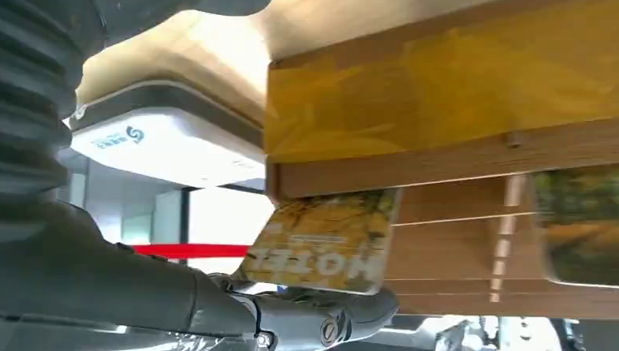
Which sits further from the lens, pixel 106,72 or the card seen at 326,240? Answer in a sentence.
Between the card seen at 326,240 and pixel 106,72, the greater distance from the camera belongs to pixel 106,72.

